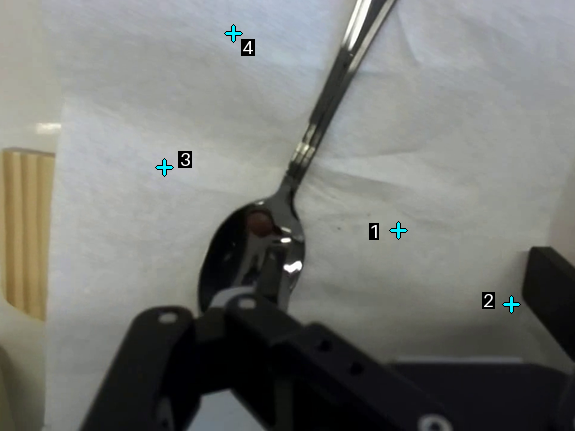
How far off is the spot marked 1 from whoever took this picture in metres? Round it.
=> 0.16 meters
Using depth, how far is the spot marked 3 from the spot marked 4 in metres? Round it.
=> 0.05 meters
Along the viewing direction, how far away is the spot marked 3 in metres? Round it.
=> 0.17 meters
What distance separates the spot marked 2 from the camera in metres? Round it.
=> 0.16 meters
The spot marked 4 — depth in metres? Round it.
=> 0.15 meters
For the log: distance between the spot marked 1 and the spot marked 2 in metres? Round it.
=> 0.05 meters
